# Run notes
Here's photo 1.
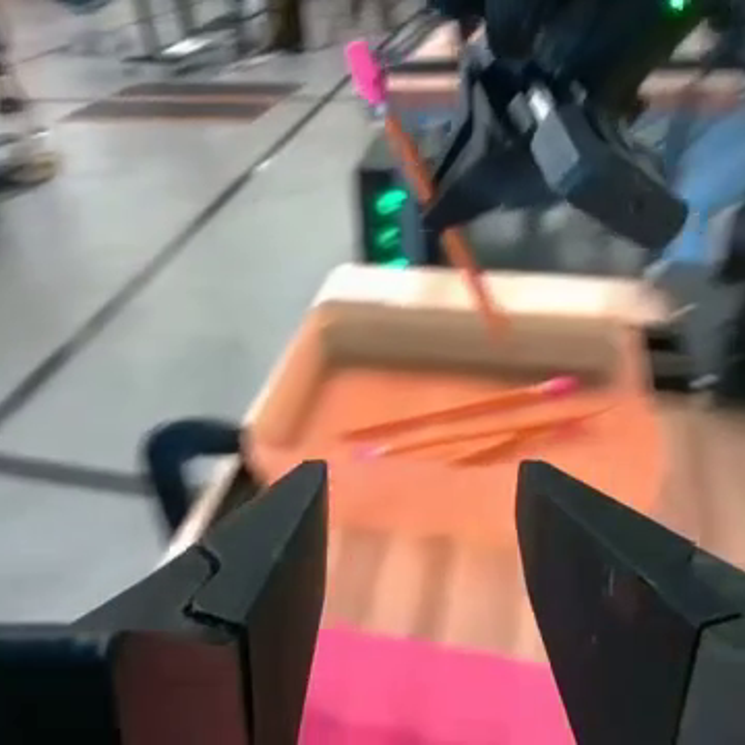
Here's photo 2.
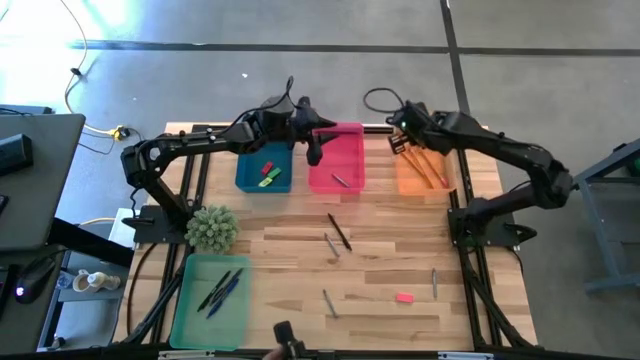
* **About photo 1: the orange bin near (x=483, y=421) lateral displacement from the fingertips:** 3.0 in to the right
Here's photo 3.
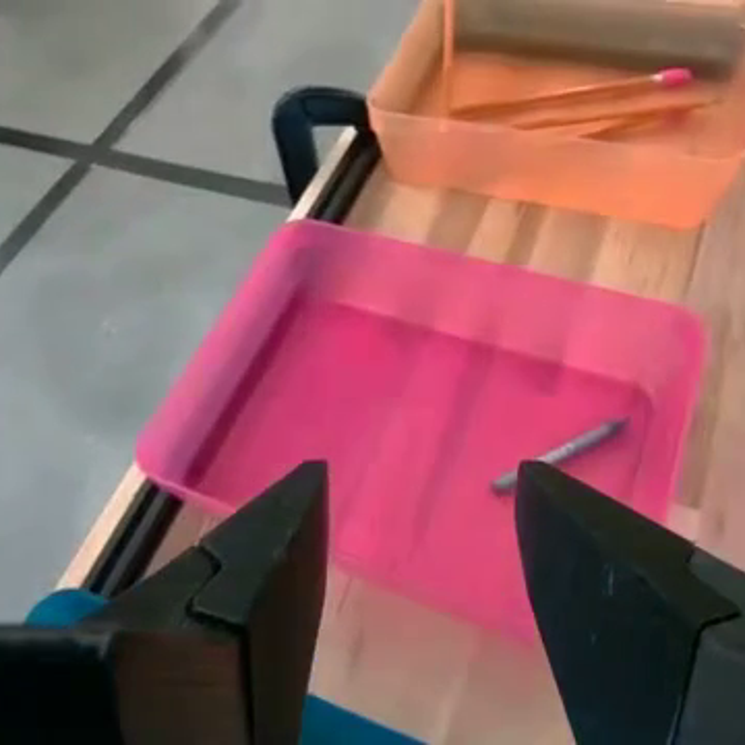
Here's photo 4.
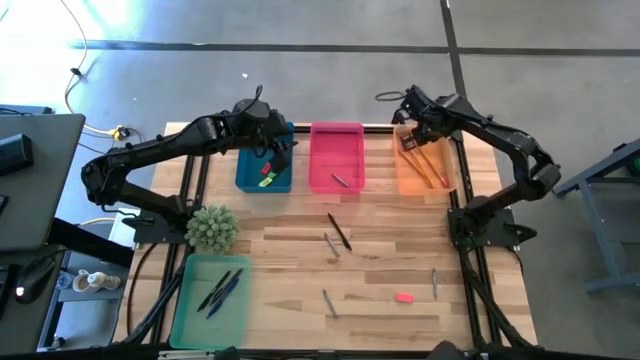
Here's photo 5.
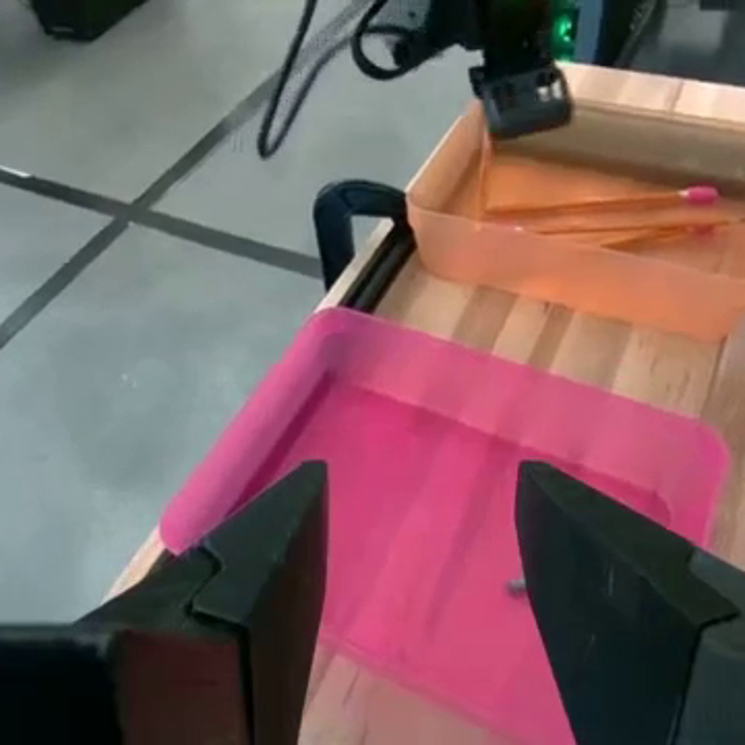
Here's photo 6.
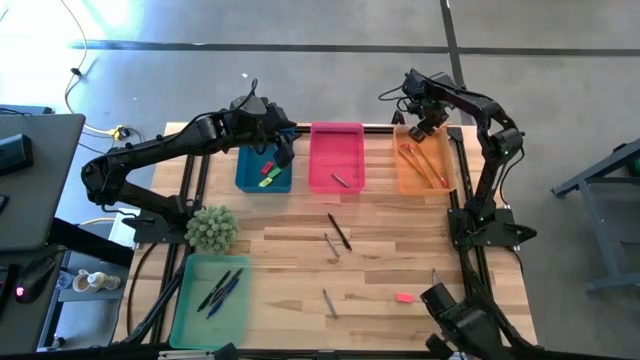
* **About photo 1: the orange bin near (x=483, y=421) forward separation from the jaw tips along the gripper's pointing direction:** 15.3 in
